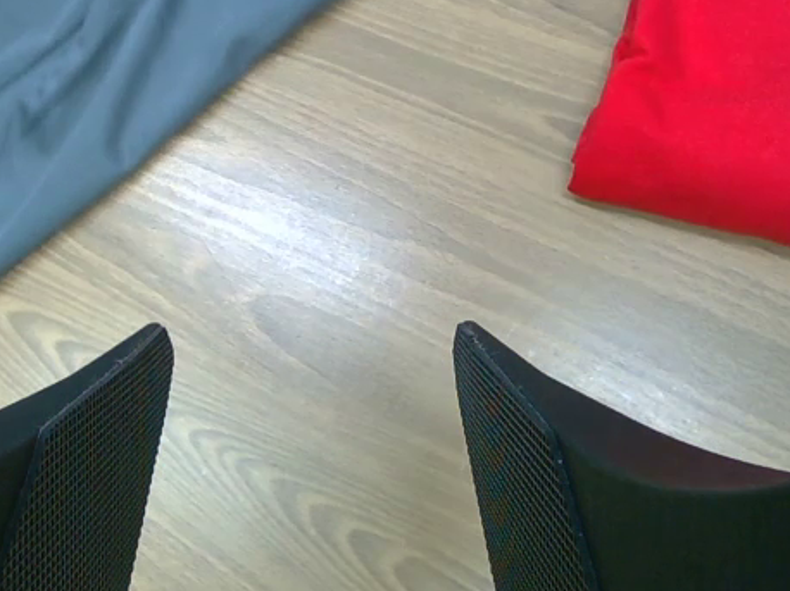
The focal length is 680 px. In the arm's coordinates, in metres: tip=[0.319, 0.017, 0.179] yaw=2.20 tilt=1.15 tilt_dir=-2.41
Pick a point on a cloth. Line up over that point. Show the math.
Cloth: at (735, 121)
Spot straight below the gripper: (407, 388)
Gap right in the image ≈ 0.139 m
Gap up in the image ≈ 0.096 m
Image right, in the arm's axes = (cos(yaw), sin(yaw)) = (cos(2.20), sin(2.20)) = (-0.589, 0.808)
Image up, in the arm's axes = (-sin(yaw), cos(yaw)) = (-0.808, -0.589)
Move = gap right * image right + gap up * image up = 0.139 * (-0.589, 0.808) + 0.096 * (-0.808, -0.589) = (-0.159, 0.056) m
Goal = tip + move = (0.319, 0.017) + (-0.159, 0.056) = (0.160, 0.073) m
Distance to move = sqrt((-0.159)^2 + 0.056^2) = 0.169 m
Lined up to begin with (within 0.02 m)? 0.169 >= 0.02, so no
